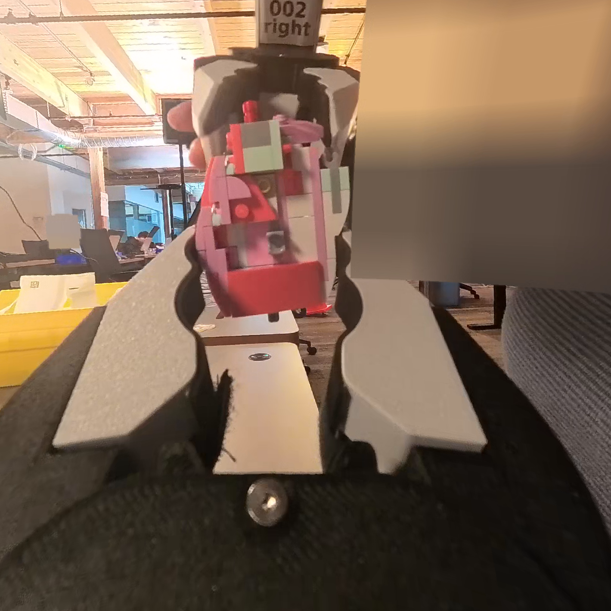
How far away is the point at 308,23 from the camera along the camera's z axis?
21.3cm

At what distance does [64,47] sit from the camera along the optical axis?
3.70 metres

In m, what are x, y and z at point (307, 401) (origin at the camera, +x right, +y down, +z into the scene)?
(-0.002, 0.102, 0.400)

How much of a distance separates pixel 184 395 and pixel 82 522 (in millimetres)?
25

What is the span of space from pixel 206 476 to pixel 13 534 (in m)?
0.03

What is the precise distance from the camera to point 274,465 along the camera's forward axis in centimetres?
29.1

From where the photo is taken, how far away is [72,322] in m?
0.44

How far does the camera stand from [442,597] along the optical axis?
0.05 m

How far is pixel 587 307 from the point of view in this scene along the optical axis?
0.596 ft

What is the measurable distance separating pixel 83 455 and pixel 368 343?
2.39 inches

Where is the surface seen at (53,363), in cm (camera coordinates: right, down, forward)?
(-5.5, 1.2, 7.2)

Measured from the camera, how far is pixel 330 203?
122mm

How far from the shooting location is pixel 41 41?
354.5cm

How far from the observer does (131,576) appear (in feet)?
0.15

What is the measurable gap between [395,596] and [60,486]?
0.165 ft

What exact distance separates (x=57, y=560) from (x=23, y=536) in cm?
1.0

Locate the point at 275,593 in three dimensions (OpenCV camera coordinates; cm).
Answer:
(-0.4, 3.4, 4.6)
